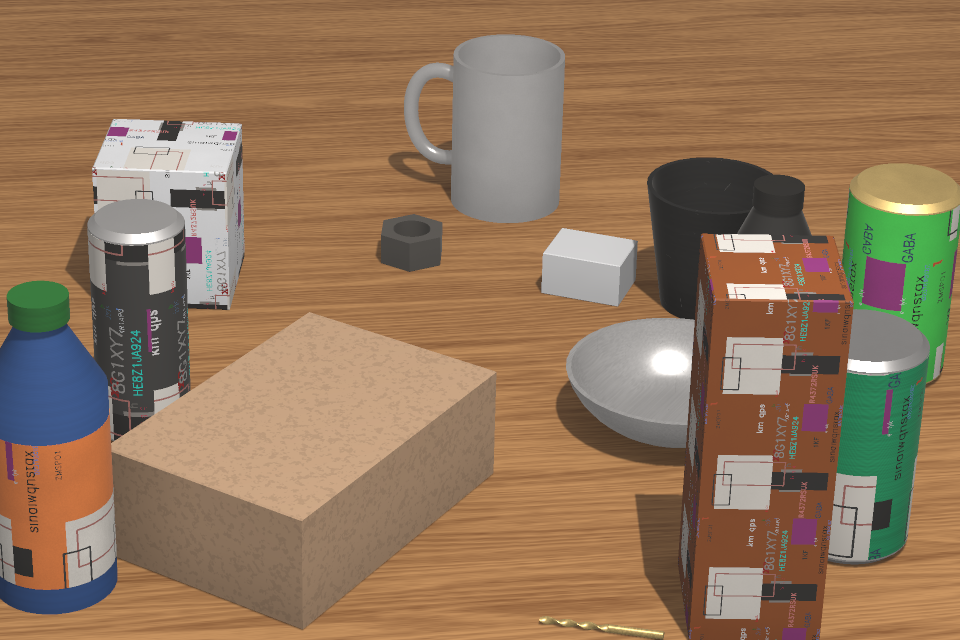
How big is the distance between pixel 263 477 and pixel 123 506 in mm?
83

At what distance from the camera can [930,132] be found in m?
1.873

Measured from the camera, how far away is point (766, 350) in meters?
1.216

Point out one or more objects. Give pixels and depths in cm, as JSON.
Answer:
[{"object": "box", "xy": [188, 184], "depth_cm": 156.1}, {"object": "mug", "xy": [499, 126], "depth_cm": 168.9}]

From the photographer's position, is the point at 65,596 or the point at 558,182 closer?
the point at 65,596

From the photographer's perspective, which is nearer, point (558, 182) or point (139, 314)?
point (139, 314)

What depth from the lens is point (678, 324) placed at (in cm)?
152.8

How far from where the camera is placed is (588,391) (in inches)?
58.52

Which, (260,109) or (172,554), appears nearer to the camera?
(172,554)

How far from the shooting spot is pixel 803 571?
4.179 feet

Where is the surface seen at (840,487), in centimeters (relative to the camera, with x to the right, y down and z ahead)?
(18.7, 8.7, 133.5)

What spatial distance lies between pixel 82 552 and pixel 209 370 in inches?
10.15

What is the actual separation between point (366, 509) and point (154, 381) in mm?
176

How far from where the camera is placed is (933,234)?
147.9cm

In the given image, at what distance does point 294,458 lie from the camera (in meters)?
1.316

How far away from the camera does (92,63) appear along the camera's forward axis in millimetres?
1953

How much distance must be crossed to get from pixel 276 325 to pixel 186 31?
1.642 ft

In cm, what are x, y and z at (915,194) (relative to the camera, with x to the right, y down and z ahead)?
(25.1, -7.2, 148.5)
